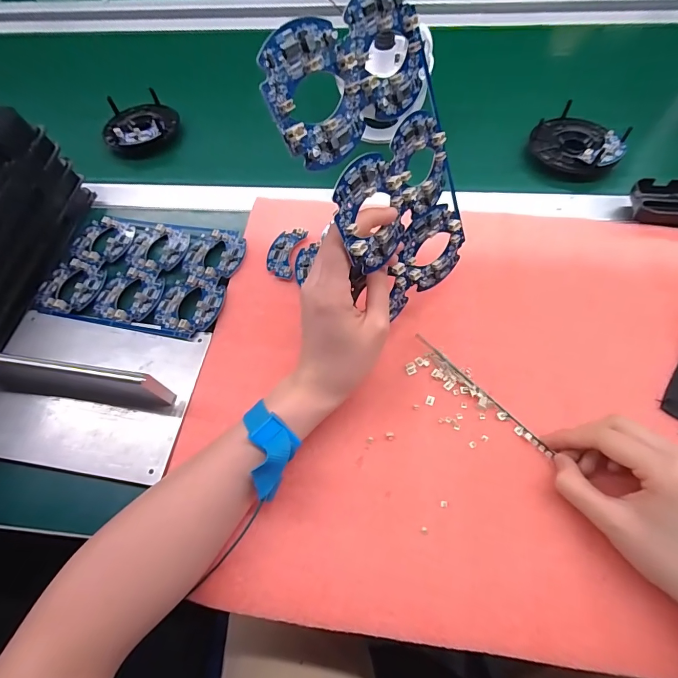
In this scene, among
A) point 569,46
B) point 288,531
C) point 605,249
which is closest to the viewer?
point 288,531

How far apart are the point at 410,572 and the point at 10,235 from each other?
469 millimetres

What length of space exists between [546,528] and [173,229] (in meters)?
0.452

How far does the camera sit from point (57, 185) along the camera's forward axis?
41.2 cm

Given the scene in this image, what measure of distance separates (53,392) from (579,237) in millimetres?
544

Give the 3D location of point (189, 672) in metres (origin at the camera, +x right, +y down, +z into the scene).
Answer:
(-0.223, 0.499, 0.555)

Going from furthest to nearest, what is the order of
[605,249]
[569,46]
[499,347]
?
[569,46] → [605,249] → [499,347]

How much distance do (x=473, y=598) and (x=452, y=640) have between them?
29mm

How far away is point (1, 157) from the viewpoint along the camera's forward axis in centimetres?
35.6

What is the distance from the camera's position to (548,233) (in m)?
0.401

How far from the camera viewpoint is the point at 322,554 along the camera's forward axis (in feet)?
0.875

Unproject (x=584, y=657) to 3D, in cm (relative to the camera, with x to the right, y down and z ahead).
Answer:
(15.7, 20.4, 23.8)

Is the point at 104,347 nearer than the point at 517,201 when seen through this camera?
Yes

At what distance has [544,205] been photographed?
1.379 ft

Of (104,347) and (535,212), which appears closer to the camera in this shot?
(104,347)

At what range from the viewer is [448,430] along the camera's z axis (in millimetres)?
301

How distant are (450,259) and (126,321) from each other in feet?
1.023

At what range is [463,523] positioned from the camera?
0.891 feet

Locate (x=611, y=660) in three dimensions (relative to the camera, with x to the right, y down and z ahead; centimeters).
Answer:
(17.2, 20.3, 23.4)

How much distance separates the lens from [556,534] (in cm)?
26.3

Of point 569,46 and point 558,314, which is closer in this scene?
point 558,314

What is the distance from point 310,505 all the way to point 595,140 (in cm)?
52.3

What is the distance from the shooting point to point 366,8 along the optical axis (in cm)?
20.9
